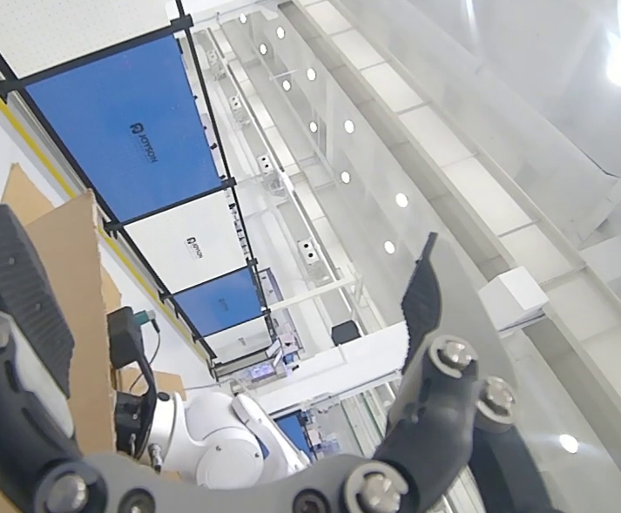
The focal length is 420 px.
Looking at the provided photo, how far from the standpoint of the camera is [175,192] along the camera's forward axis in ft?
10.911

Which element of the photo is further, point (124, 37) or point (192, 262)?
point (192, 262)

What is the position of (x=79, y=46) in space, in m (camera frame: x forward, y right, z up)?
(2.050, -1.287, 1.191)

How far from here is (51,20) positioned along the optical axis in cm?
186.9

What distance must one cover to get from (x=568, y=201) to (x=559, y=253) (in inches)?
40.76

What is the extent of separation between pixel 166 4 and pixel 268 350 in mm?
5983

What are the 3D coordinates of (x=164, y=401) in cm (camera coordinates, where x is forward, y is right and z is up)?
(44.2, -15.6, -15.9)

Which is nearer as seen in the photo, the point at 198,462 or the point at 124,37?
the point at 198,462

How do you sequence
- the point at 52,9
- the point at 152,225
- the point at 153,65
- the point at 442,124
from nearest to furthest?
the point at 52,9 < the point at 153,65 < the point at 152,225 < the point at 442,124

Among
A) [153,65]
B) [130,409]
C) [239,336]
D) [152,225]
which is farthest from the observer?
[239,336]

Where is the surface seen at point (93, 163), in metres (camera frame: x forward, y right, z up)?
(2.727, -1.544, 0.666)

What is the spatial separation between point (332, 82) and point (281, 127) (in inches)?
69.69

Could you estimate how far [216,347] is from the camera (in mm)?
6591

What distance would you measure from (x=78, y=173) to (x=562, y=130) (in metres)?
8.447

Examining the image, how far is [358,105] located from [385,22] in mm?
2020

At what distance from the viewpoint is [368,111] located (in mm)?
10515

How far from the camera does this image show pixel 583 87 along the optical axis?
289.89 inches

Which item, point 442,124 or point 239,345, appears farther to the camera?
point 442,124

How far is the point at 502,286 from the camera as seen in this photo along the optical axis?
8.311 metres

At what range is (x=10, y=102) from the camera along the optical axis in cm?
210.2

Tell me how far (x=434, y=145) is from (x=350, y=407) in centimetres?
605.3

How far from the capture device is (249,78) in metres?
11.369

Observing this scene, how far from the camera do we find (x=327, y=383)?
325.33 inches
